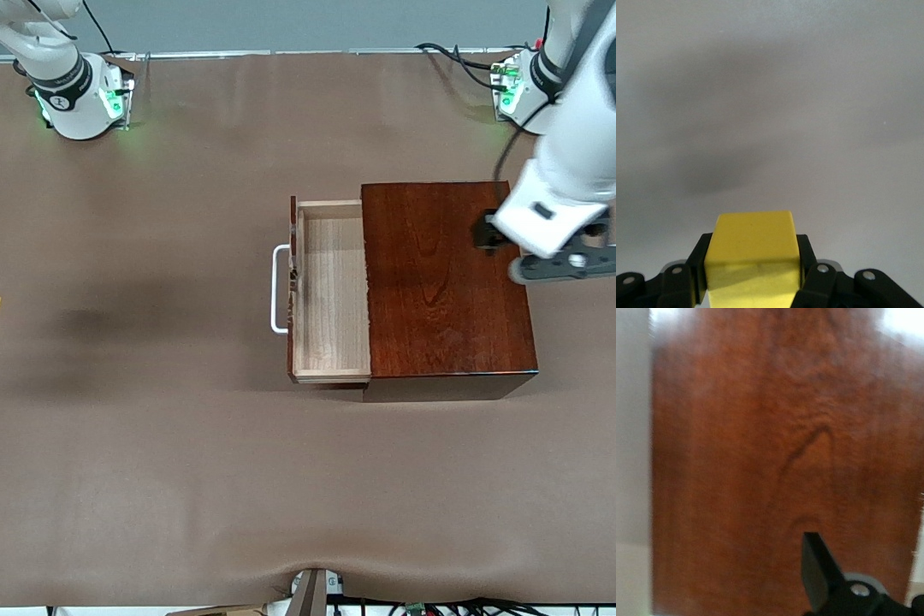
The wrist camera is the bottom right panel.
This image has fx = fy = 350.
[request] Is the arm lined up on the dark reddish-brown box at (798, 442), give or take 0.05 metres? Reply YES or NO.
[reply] NO
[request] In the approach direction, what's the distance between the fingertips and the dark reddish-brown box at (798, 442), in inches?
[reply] 5.8
